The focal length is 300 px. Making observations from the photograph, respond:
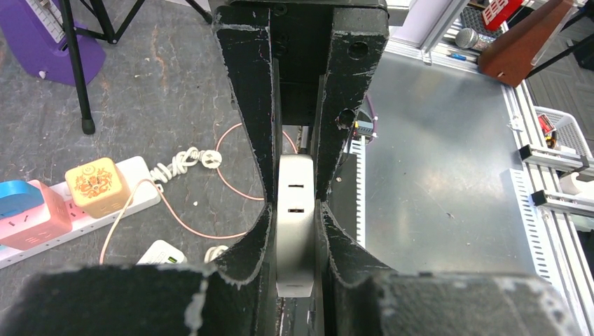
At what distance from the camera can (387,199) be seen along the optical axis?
56.3cm

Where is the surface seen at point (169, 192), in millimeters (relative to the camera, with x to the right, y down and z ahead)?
(-214, 37, 488)

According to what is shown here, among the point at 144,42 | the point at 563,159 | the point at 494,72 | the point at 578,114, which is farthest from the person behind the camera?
the point at 578,114

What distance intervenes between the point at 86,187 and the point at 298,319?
13.30 inches

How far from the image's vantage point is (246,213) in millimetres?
500

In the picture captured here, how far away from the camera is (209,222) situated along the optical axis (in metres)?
0.481

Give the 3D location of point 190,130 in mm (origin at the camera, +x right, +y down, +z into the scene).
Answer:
(-201, -70, 547)

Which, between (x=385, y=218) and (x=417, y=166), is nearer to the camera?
(x=385, y=218)

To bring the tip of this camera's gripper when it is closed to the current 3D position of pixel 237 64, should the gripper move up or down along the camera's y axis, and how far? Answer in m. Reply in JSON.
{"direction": "up", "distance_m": 0.061}

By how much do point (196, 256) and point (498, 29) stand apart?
995 millimetres

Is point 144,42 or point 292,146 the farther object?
point 144,42

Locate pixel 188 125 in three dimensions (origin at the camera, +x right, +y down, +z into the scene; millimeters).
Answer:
(-207, -80, 551)

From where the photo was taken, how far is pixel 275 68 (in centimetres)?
12.9

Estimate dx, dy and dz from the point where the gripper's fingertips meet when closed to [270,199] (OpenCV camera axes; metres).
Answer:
(-0.015, -0.002, 0.010)

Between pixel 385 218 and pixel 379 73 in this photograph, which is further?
pixel 379 73

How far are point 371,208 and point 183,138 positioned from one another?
0.359 metres

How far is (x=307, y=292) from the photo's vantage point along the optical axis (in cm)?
13.2

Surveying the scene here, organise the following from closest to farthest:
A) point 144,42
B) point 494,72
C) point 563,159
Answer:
point 144,42 → point 563,159 → point 494,72

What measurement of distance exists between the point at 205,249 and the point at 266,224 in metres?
0.390

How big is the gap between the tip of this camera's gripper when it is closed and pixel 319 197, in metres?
0.015

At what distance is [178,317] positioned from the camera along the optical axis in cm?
3.1

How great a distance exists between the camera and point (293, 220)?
12.9 cm

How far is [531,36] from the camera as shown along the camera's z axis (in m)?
0.691

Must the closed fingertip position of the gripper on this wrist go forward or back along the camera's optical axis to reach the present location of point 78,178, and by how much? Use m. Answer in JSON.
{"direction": "forward", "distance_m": 0.234}

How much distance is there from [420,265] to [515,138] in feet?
1.412

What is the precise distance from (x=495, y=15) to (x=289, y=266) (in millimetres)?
1016

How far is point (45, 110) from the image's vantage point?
0.507 metres
